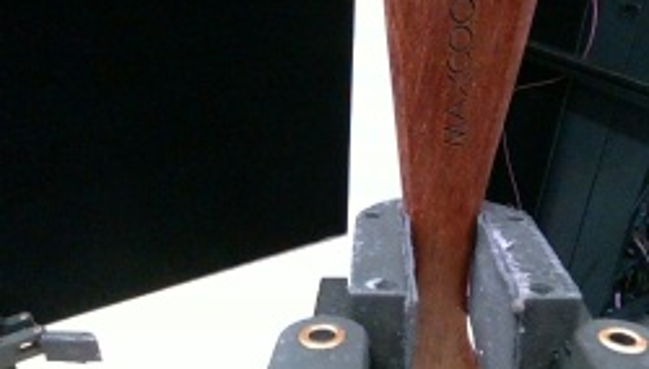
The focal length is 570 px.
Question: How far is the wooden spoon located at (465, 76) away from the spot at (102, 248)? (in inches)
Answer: Estimated: 47.4 inches.

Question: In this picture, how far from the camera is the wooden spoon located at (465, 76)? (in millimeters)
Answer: It's 77 millimeters away.

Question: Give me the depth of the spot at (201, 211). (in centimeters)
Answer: Maybe 124.4 centimeters.

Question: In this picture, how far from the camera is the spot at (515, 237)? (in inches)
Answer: Roughly 3.3 inches.

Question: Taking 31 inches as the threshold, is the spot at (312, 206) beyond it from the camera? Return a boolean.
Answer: true

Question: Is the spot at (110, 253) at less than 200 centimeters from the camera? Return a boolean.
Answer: true

